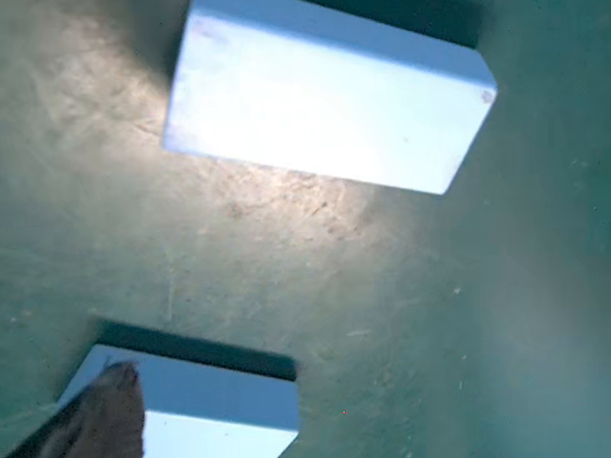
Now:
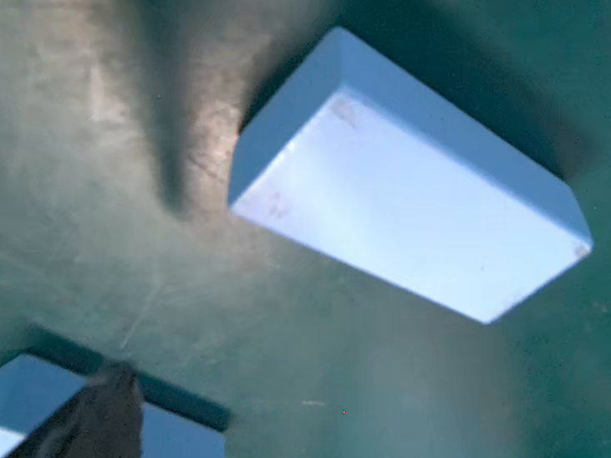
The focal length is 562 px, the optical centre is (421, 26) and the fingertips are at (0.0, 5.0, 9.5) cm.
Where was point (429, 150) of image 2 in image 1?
[304, 46]
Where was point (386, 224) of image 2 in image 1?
[297, 123]
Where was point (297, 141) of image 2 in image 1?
[183, 70]
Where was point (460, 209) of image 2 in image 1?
[354, 88]
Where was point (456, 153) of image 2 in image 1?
[331, 42]
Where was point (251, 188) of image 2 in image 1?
[169, 125]
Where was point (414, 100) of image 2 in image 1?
[274, 8]
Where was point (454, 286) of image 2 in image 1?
[393, 164]
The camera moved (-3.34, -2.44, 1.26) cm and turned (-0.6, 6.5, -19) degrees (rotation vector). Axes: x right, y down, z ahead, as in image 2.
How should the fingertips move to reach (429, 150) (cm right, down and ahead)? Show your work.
Same point in image 1: (304, 46)
Lens distortion: small
Corrected for the turn = (304, 46) rotated by (0.6, -6.5, 19) degrees = (238, -10)
Shift in x = 238 - 429 = -191 px
Pixels from centre = 238 - 421 = -183 px
Depth = (focal length * move right - pixels from centre * move ahead) / shift = (562 * (-3.34) - (-183) * 1.26) / (-191) = (-1877.08 - (-230.58)) / (-191) = -1646.5 / (-191) = 8.6 cm
Right of the camera = (x - centre x) * depth / focal length = (429 - 421) * 8.6 / 562 = 0.1 cm
Down from the camera = (y - centre y) * depth / focal length = (150 - 26) * 8.6 / 562 = 1.9 cm
Offset = (right, down, depth) - fingertips = (0.1, 1.9, 8.6) - (0.0, 5.0, 9.5) = (0.1, -3.1, -0.9) cm
Would closing now pinch that exact spot? no
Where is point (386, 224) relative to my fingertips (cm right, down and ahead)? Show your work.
Same point in image 1: (297, 123)
Lens distortion: small
Corrected for the turn = (297, 123) rotated by (0.6, -6.5, 19) degrees = (204, 62)
Shift in x = 204 - 386 = -182 px
Pixels from centre = 204 - 421 = -217 px
Depth = (focal length * move right - pixels from centre * move ahead) / shift = (562 * (-3.34) - (-217) * 1.26) / (-182) = (-1877.08 - (-273.42)) / (-182) = -1603.66 / (-182) = 8.8 cm
Right of the camera: about -0.5 cm
Down from the camera: about 2.9 cm
Offset = (right, down, depth) - fingertips = (-0.5, 2.9, 8.8) - (0.0, 5.0, 9.5) = (-0.5, -2.1, -0.7) cm
Would closing now pinch that exact spot? no
